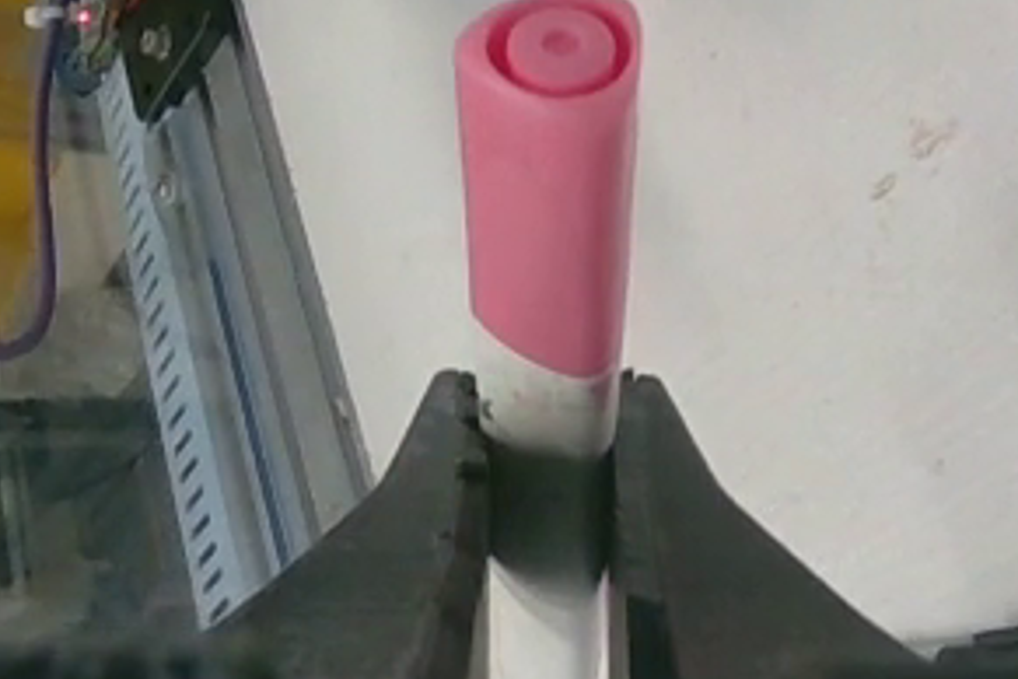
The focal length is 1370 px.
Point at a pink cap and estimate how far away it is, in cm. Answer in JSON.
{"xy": [547, 61], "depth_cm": 8.6}
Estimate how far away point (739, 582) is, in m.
0.089
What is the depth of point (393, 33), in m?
0.410
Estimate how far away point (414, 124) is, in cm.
39.7
